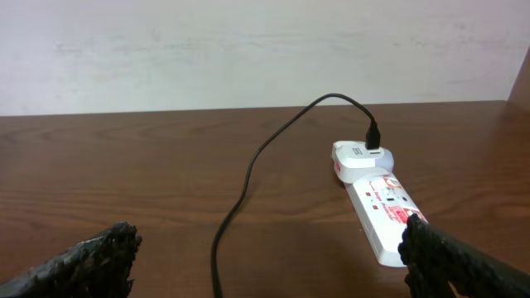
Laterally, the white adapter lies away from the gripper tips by 137 mm right.
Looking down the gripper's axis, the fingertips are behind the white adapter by 181 mm.
